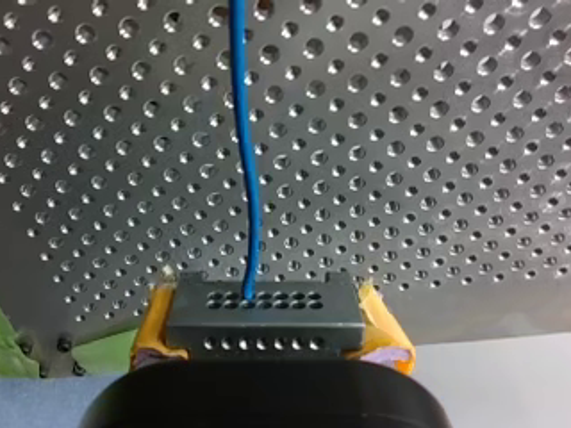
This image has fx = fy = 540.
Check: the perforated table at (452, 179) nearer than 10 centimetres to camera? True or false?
false

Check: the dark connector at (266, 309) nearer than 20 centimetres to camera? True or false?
true

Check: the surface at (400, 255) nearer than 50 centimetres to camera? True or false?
true

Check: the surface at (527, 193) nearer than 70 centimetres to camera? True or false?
true

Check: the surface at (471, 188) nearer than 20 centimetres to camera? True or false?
false

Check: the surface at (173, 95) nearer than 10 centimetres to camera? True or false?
false

